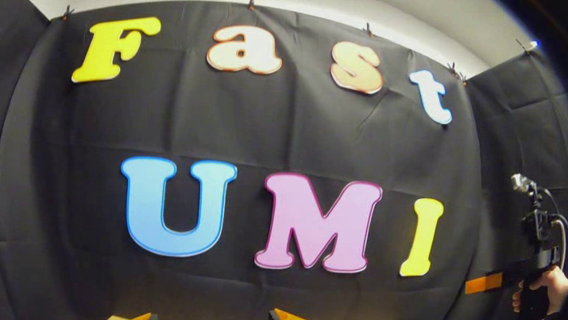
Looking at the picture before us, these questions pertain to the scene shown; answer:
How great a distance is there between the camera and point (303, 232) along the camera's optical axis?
0.632 metres

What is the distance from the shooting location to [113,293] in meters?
0.538

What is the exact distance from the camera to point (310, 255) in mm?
628

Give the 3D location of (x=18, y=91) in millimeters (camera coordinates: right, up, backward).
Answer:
(-772, 313, -440)

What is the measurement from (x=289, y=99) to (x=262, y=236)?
40.8 centimetres

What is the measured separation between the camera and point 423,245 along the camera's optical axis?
0.687m

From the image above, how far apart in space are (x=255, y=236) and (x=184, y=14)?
789 mm

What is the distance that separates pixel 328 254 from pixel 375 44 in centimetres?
76.2

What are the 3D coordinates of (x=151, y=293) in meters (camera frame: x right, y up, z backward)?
(-0.365, -0.433, -0.559)

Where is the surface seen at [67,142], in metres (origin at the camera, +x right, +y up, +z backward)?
(-0.623, 0.093, -0.555)

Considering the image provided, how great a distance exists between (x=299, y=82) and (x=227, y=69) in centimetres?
19.5

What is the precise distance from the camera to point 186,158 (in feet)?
2.000

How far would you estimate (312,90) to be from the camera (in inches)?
26.59

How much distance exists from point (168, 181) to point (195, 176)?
7.6 centimetres

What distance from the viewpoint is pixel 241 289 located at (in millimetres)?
598

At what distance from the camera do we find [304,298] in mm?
618

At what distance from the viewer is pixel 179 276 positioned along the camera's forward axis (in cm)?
57.7

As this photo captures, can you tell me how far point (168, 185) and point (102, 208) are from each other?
0.221m
